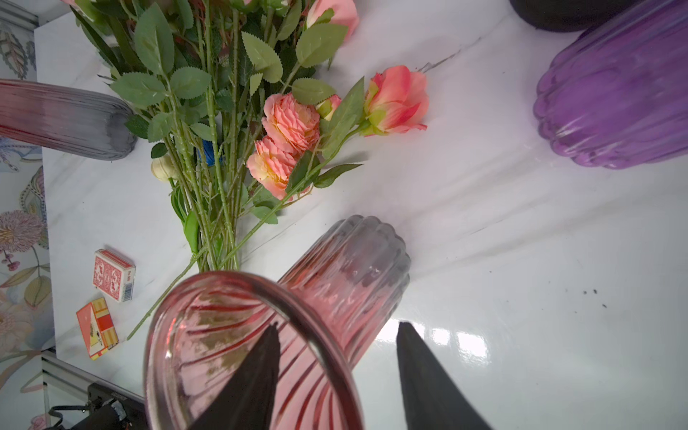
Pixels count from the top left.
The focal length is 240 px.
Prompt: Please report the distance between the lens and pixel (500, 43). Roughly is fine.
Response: approximately 9 in

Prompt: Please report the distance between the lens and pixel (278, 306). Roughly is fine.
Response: approximately 3 in

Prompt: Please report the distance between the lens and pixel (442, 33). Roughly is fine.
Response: approximately 10 in

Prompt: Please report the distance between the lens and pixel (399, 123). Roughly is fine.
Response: approximately 9 in

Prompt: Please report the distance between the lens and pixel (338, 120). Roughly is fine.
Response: approximately 10 in

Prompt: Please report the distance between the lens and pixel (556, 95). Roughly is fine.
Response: approximately 8 in

